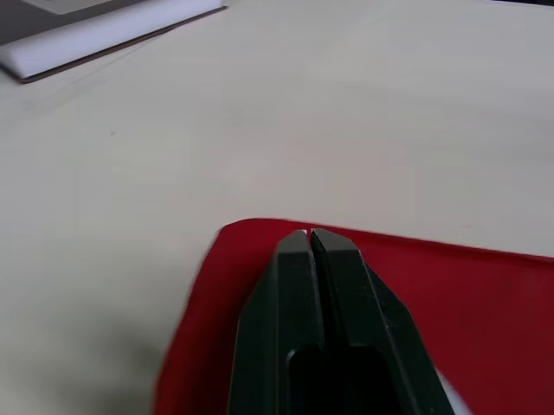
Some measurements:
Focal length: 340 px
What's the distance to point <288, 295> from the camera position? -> It's about 2.5 in away.
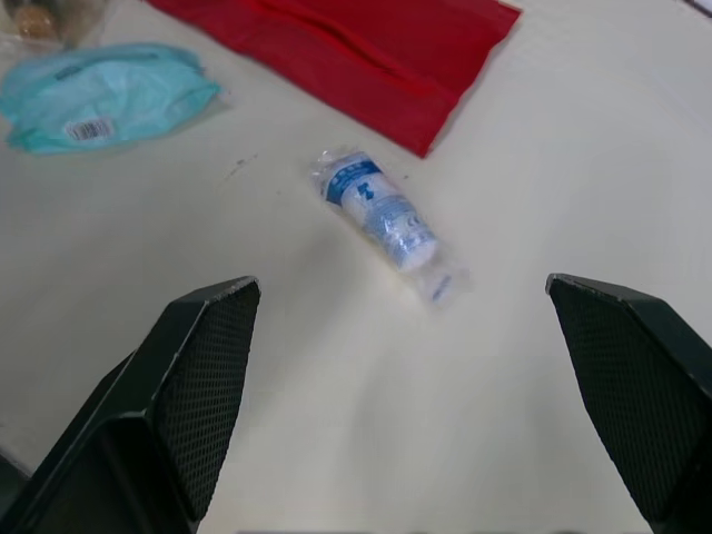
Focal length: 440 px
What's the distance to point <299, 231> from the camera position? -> It's about 9.0 in away.
